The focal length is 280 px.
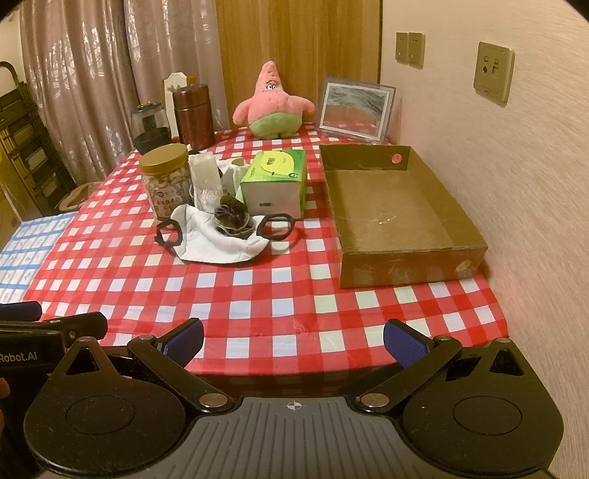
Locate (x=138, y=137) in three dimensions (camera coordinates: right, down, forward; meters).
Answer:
(-0.501, -0.372, 0.725)

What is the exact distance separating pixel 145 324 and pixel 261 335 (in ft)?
0.548

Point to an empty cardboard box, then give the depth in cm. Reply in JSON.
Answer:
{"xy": [390, 206], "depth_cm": 49.3}

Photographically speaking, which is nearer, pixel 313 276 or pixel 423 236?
pixel 313 276

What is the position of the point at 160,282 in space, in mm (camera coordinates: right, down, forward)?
(-207, 45, 392)

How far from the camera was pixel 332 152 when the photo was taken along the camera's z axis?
1.873ft

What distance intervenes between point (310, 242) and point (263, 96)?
1.688 ft

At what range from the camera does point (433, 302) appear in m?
0.336

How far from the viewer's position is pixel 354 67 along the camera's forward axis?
0.731 metres

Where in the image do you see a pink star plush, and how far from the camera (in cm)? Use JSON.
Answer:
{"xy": [274, 101], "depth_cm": 68.6}

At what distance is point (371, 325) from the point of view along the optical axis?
12.62 inches

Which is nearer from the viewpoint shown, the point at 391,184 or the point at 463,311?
the point at 463,311

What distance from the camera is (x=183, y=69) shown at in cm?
135.6

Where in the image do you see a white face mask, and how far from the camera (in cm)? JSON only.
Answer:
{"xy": [217, 240], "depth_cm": 41.3}

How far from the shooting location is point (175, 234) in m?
0.477

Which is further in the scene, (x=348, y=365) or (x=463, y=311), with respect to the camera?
(x=463, y=311)

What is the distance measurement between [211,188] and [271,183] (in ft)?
0.380

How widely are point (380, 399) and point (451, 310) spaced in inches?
12.92

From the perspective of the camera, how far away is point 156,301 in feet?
1.196

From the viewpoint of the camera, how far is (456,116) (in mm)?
397
